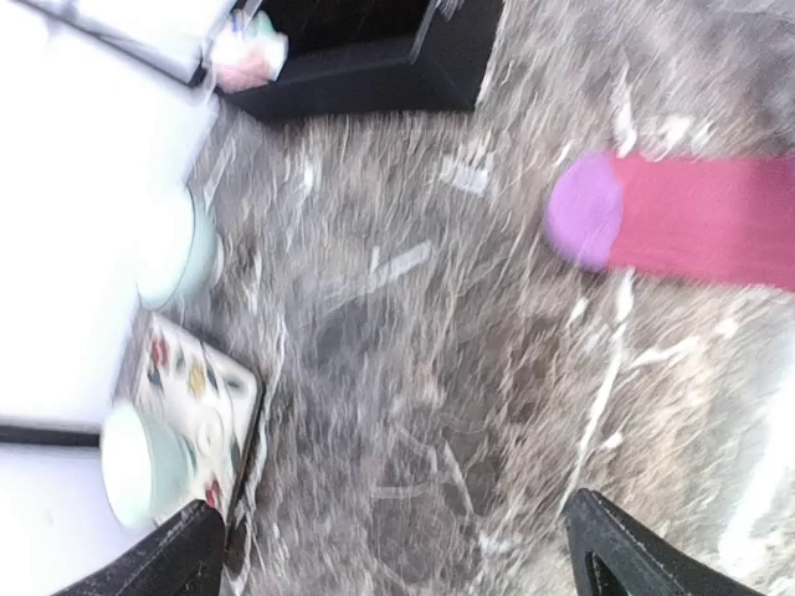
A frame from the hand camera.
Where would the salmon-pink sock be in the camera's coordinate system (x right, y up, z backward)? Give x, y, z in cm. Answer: [16.7, 4.1, -17.5]
